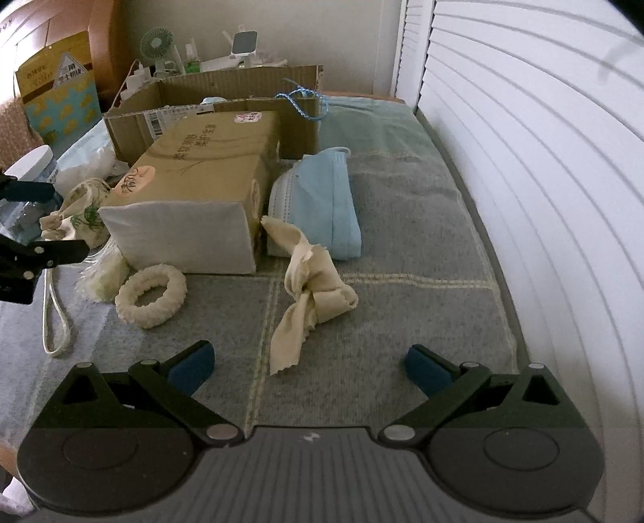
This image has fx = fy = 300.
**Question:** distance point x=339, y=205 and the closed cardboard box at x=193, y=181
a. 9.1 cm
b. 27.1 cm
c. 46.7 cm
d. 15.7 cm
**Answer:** a.

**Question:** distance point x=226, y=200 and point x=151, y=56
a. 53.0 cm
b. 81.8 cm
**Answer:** b.

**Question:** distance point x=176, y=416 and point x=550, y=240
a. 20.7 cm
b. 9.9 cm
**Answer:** a.

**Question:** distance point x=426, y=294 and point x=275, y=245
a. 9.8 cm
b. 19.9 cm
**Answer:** a.

